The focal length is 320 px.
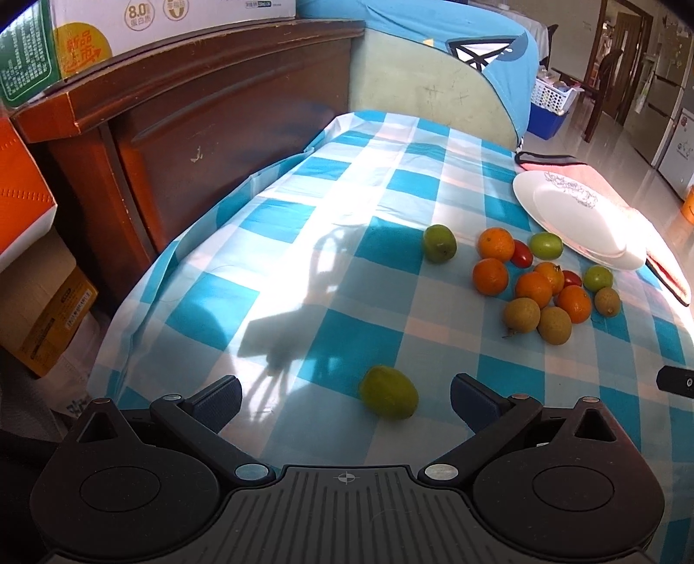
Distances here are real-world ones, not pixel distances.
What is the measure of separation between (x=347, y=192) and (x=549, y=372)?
0.259 metres

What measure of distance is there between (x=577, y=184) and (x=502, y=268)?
0.302 meters

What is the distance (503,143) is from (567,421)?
0.545 meters

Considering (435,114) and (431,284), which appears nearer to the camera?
(431,284)

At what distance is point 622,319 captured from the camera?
23.7 cm

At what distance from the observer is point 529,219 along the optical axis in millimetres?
327

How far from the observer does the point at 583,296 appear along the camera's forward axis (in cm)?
21.7

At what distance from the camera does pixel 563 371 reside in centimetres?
20.4

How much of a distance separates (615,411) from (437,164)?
35.4cm

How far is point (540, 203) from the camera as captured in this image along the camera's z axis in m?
0.343

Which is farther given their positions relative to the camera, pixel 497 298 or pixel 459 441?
pixel 497 298

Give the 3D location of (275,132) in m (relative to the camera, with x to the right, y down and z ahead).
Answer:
(-0.082, -0.190, 0.327)

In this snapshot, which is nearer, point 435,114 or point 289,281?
point 289,281

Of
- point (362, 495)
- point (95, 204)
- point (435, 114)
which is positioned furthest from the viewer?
point (435, 114)

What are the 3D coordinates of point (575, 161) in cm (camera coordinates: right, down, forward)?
(37.4, -22.7, 40.1)

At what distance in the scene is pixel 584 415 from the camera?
7.2 centimetres

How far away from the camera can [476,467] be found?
0.197 feet

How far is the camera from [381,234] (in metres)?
0.286

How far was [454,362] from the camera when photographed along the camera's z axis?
0.209 m

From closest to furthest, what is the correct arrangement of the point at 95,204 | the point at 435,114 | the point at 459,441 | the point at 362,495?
the point at 362,495 → the point at 459,441 → the point at 95,204 → the point at 435,114

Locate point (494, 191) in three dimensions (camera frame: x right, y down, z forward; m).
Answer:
(0.184, -0.136, 0.362)

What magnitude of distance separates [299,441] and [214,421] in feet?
0.254

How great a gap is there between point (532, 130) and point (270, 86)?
1.835 m
